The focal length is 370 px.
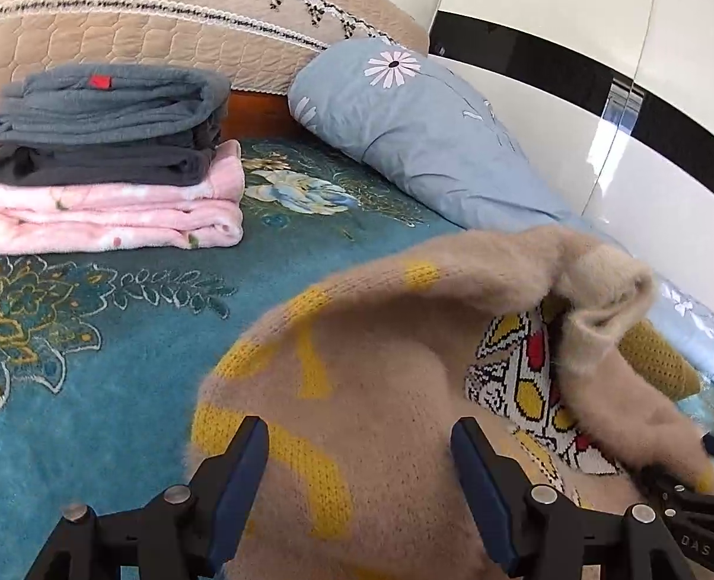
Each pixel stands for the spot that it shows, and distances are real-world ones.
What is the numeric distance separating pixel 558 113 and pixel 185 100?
69.96 inches

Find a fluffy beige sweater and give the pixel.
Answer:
(389, 338)

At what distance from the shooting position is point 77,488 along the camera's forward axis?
105 mm

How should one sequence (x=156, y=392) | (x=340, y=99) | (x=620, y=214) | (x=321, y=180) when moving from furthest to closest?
(x=620, y=214) > (x=340, y=99) > (x=321, y=180) > (x=156, y=392)

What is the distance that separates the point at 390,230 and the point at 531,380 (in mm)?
342

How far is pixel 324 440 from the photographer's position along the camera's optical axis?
0.388ft

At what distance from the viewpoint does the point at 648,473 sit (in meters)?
0.164

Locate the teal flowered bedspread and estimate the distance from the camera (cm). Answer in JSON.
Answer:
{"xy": [92, 367], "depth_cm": 16.4}

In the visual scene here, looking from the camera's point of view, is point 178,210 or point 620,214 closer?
point 178,210

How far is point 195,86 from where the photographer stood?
0.812 ft

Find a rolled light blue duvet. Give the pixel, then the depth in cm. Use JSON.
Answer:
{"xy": [418, 130], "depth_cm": 72.4}

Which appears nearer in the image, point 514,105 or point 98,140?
point 98,140

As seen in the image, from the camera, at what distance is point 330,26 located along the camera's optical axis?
85.5 centimetres

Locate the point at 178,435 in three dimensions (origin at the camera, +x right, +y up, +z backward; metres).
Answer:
(-0.088, -0.069, -0.152)

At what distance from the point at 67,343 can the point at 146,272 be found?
0.335ft

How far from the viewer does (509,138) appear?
88.7 centimetres

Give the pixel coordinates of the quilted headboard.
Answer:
(122, 12)

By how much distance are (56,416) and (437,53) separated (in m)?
2.113

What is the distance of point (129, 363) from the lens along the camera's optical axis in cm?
17.9

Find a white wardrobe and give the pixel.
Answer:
(656, 101)

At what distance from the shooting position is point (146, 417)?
0.504 ft

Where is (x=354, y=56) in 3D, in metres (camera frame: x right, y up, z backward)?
(-0.007, 0.614, -0.811)
